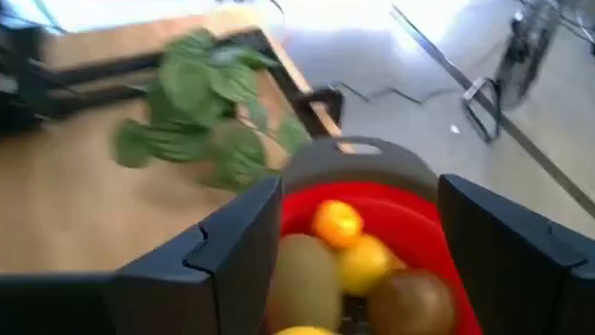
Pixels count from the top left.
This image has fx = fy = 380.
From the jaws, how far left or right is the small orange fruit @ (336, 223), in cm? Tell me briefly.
Approximately 0.7 centimetres left.
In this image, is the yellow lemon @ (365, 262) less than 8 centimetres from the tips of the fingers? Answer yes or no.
no
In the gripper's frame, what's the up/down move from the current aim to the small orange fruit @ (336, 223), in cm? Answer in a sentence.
Go 9.0 centimetres down.
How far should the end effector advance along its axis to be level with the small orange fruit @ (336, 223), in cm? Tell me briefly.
About 11.1 centimetres, forward only.
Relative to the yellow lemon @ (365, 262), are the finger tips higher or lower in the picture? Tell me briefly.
The finger tips are higher in the picture.
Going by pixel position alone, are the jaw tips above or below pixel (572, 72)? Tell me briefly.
The jaw tips appear below pixel (572, 72) in the image.
